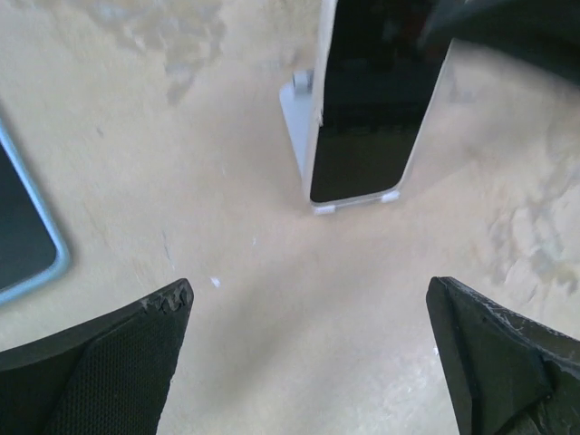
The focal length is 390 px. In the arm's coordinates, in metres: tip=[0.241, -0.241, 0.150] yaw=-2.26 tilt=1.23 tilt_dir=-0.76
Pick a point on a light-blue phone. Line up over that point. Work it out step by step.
Light-blue phone: pixel (7, 249)
Going straight down, the gripper lands at: (284, 327)
Error right in the picture ≈ -0.168 m
Error up in the picture ≈ 0.038 m
Picture right, in the arm's axes = (cos(yaw), sin(yaw)) = (cos(-2.26), sin(-2.26)) = (-0.636, -0.772)
Picture up, in the arm's axes = (-sin(yaw), cos(yaw)) = (0.772, -0.636)
Move = error right × picture right + error up × picture up = -0.168 × (-0.636, -0.772) + 0.038 × (0.772, -0.636) = (0.136, 0.106) m
New position = tip + move = (0.241, -0.241) + (0.136, 0.106) = (0.377, -0.135) m
Distance to move = √(0.136² + 0.106²) = 0.172 m
Lined up before moving (within 0.02 m)? 0.172 ≥ 0.02, so no
